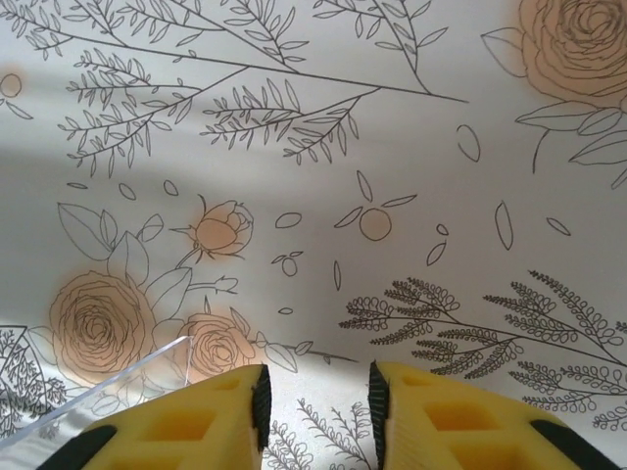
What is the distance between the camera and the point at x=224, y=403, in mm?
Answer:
70
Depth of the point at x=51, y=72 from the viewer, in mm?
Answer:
126
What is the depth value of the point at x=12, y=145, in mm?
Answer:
130
